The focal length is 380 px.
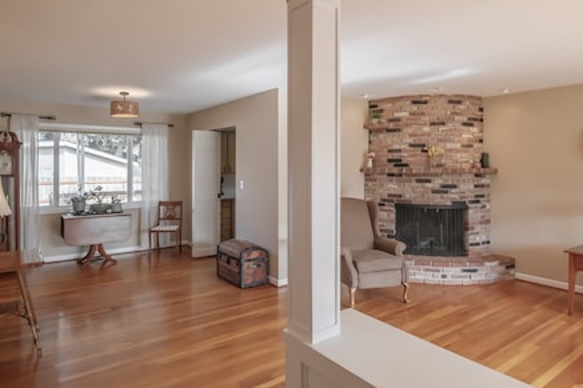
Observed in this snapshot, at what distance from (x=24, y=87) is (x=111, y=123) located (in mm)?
1650

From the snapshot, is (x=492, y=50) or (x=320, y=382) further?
(x=492, y=50)

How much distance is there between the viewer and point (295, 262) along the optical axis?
4.67 ft

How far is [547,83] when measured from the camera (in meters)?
4.34

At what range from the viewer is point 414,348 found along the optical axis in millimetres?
1438

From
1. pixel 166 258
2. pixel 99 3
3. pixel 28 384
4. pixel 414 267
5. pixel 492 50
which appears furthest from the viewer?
pixel 166 258

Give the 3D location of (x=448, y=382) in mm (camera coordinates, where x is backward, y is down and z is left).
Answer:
(-1238, 575, -481)

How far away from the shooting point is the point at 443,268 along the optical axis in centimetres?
481

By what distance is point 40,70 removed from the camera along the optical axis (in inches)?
137

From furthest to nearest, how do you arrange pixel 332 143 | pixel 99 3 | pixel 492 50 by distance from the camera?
pixel 492 50
pixel 99 3
pixel 332 143

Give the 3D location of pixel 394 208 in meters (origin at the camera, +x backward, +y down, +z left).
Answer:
(-5.30, 0.19, -1.40)

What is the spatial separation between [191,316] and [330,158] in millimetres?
2825

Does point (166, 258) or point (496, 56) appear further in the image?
point (166, 258)

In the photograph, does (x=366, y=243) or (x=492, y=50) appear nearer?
(x=492, y=50)

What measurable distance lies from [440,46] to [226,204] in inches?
176

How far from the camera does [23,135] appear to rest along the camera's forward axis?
5.07m

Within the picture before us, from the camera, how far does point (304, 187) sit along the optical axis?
1.36 metres

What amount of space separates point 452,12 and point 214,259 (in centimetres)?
473

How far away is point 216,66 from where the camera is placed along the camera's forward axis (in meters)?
3.42

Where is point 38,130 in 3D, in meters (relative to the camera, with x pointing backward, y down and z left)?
(-5.23, -0.94, 3.73)

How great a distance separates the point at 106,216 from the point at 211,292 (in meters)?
2.28

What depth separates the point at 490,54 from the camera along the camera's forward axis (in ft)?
10.4

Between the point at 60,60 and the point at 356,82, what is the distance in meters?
2.96
